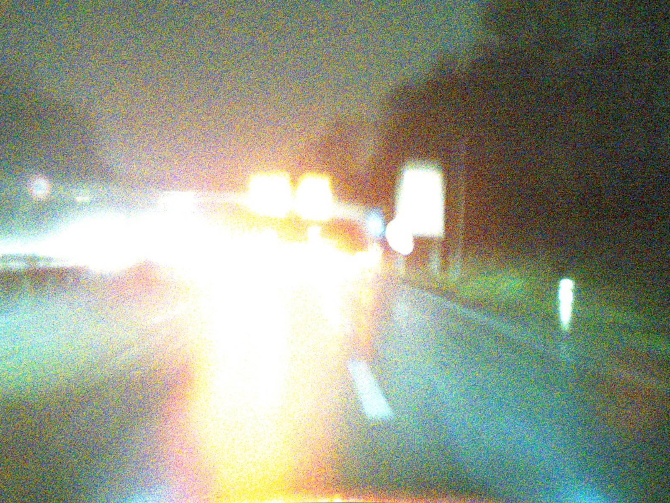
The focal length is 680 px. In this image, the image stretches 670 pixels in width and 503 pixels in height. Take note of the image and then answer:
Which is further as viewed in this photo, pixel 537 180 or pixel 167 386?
pixel 537 180

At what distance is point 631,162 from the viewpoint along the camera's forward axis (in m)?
17.1

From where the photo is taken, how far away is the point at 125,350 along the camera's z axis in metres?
10.0

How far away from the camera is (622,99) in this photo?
15.2m

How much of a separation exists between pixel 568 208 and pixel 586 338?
56.9ft

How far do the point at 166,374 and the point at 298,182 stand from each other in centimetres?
7218

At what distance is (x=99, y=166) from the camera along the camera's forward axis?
24626mm

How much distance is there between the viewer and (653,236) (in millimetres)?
16752

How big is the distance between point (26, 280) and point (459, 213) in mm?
24381

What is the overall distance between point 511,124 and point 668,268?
47.6ft

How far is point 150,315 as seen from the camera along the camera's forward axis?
49.5ft

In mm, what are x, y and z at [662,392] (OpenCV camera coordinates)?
(3654, 1499, 7499)

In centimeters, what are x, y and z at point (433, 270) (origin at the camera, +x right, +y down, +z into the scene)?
(583, 109, 4002)

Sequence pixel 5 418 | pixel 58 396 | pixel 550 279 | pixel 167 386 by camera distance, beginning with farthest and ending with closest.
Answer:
pixel 550 279
pixel 167 386
pixel 58 396
pixel 5 418

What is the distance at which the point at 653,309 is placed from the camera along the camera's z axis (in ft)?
50.0

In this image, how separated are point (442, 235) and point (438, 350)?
27.5 metres

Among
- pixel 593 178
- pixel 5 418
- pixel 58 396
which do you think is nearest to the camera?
pixel 5 418

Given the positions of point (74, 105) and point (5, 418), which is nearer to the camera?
point (5, 418)

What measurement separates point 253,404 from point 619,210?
17285mm

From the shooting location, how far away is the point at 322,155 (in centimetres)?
7981

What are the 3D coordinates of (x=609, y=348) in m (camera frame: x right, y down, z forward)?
(4.35, 1.47, 10.66)

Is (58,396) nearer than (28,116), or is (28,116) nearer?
(58,396)

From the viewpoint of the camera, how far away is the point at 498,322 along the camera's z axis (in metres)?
14.0
